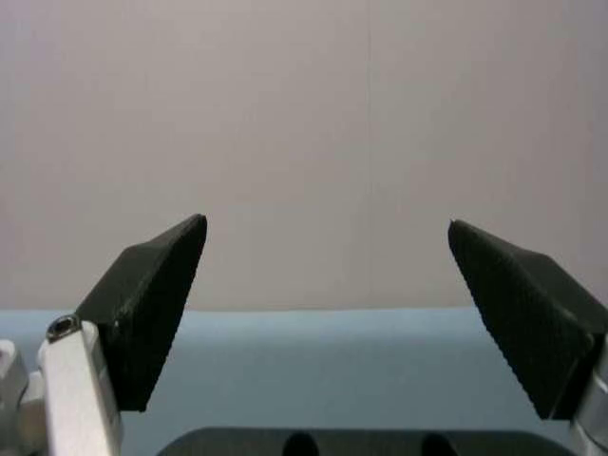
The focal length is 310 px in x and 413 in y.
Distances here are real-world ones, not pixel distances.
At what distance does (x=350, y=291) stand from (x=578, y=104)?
2.160 ft

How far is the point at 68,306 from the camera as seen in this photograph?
0.813 m

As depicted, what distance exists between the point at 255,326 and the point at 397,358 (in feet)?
1.047

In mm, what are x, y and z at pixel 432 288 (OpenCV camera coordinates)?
(345, 115, 803)

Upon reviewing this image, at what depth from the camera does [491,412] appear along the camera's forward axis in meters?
0.642

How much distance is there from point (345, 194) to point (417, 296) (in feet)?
0.916

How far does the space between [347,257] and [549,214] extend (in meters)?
0.519

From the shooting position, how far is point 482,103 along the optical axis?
0.761 meters

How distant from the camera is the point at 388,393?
65.8 cm

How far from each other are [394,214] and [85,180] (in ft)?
2.600

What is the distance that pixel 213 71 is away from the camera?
749mm

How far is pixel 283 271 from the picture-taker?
2.618ft

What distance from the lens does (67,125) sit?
2.513 ft

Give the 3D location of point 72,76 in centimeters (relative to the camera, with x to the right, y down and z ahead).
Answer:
(-56.7, -28.5, 75.8)

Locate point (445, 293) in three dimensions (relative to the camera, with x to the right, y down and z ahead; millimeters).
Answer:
(377, 124, 802)

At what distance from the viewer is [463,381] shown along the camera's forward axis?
25.45 inches

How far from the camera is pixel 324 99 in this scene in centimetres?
76.1

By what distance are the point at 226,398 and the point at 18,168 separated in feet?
2.258
